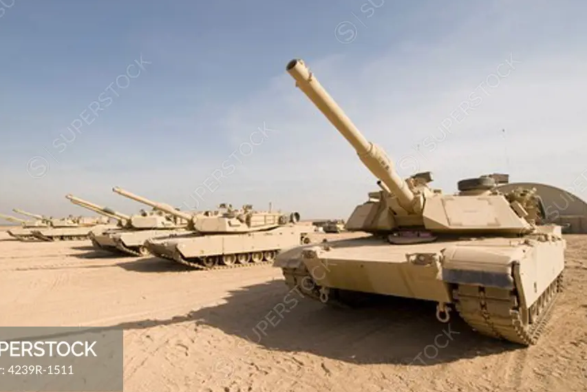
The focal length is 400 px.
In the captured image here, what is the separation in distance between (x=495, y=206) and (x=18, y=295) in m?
10.3

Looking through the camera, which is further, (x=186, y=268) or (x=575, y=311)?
(x=186, y=268)

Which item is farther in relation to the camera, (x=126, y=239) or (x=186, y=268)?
(x=126, y=239)

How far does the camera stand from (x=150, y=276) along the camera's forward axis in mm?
11780

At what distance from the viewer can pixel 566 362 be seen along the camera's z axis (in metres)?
4.87

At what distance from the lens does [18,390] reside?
161 inches

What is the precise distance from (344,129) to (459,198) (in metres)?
2.78

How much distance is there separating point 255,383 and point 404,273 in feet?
7.34

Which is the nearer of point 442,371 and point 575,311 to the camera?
point 442,371

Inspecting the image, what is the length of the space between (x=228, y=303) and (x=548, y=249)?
575 cm

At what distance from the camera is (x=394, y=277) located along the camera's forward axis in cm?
521

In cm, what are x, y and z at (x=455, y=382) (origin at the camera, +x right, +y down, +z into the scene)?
(175, 202, 436)

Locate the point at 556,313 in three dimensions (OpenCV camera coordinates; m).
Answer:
(4.62, 2.08, 7.19)

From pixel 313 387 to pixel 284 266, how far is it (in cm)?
267

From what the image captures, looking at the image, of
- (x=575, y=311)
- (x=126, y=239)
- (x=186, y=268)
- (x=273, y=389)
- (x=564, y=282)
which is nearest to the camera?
(x=273, y=389)

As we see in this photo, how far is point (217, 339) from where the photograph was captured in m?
5.81

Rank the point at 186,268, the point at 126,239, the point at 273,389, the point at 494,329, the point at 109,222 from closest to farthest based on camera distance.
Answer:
the point at 273,389 < the point at 494,329 < the point at 186,268 < the point at 126,239 < the point at 109,222

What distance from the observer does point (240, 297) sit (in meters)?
8.65

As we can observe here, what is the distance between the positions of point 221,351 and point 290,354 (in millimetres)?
932

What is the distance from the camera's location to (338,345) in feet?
18.0

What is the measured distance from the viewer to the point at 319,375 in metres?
4.51

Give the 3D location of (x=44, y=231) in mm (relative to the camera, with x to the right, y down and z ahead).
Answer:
(-18098, 2607, 27823)

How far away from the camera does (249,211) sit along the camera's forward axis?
1469 centimetres
